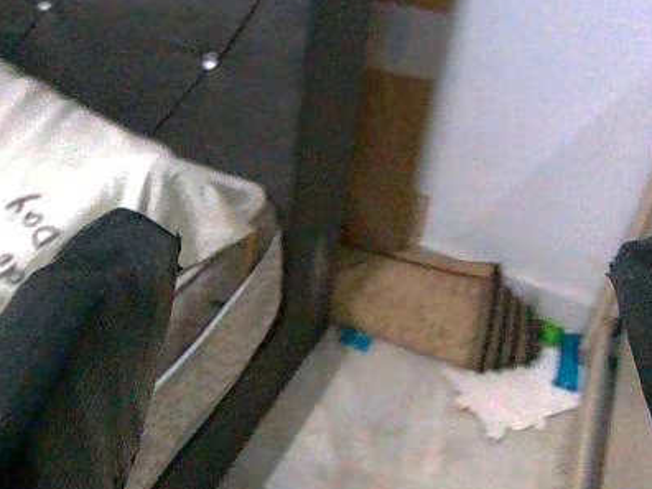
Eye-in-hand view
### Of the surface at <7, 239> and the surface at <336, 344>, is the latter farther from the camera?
Yes.

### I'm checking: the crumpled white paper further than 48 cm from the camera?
Yes.

